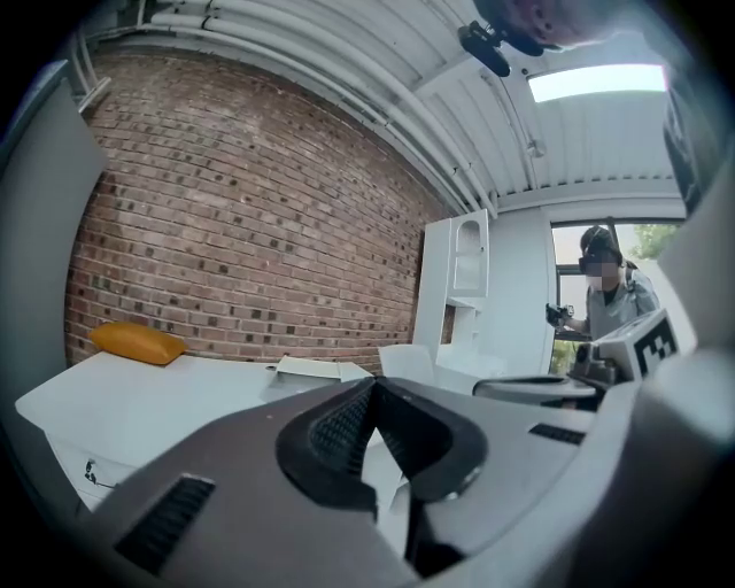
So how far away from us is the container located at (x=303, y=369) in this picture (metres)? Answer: I'd say 0.607 m.
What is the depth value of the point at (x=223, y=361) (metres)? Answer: Around 0.611 m.
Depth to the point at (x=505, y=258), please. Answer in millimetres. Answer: The depth is 1866 mm.
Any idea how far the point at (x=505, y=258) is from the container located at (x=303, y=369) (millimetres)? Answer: They're about 2468 mm apart.
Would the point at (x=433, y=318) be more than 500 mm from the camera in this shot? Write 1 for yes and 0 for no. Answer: 1
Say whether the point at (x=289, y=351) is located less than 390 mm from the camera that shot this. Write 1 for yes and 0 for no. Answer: 0
